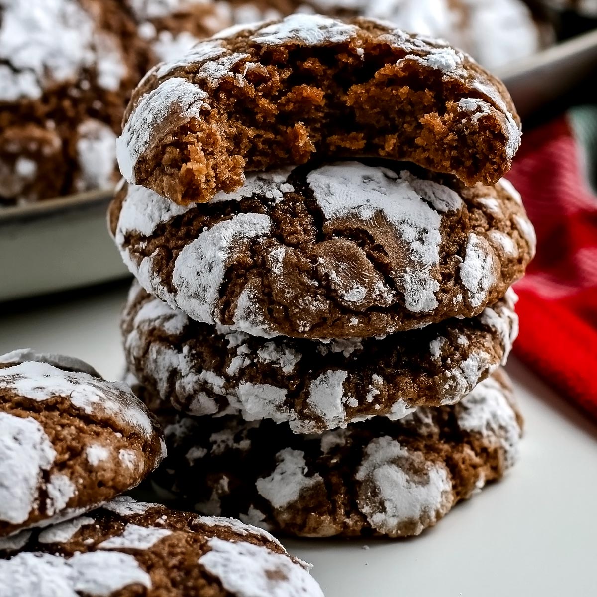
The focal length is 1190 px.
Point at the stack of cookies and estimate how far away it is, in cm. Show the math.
Location: (323, 272)
Endpoints: (302, 15), (345, 534)
Span in the image = sqrt((345 - 302)^2 + (534 - 15)^2) = 521 px
Actual span ≈ 8.0 cm
Distance from the camera = focal length * actual span / span in the image = 1190 * 8.0 / 521 = 18.3 cm
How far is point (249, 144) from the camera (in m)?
0.181
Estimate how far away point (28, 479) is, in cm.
15.9
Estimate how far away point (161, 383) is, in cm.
19.1
